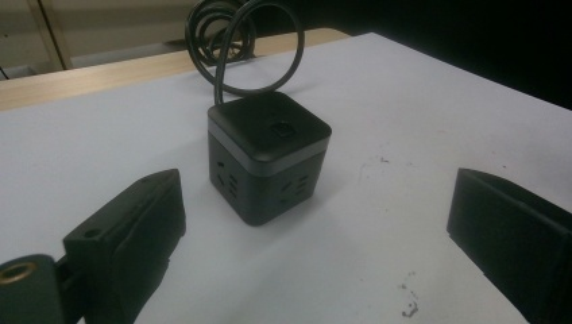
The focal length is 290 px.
What distance separates the black cube-shaped power socket near column 269, row 138 from the camera in mm?
Answer:
163 millimeters
How wide do my fingers need to spread to hold the black cube-shaped power socket near column 269, row 138 in mm?
Answer:
73 millimeters
